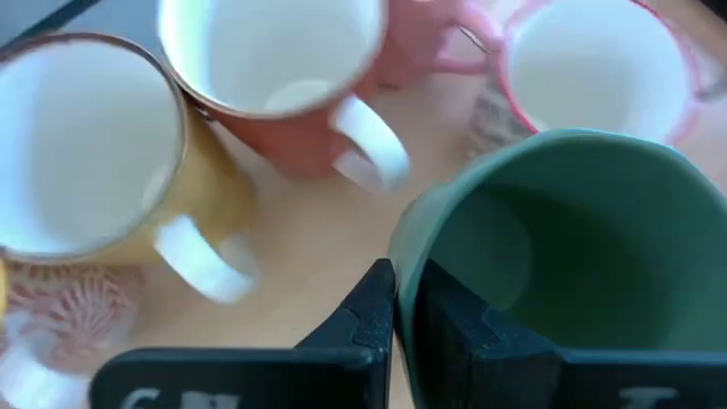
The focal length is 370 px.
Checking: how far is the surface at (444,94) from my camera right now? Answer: 26.6 centimetres
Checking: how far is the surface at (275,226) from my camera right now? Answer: 24.6 centimetres
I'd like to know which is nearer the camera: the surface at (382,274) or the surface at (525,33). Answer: the surface at (382,274)
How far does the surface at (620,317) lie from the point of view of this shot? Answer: 12.3 centimetres
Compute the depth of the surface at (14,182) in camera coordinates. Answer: 13.3 centimetres
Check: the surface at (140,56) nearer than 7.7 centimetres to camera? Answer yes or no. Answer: no
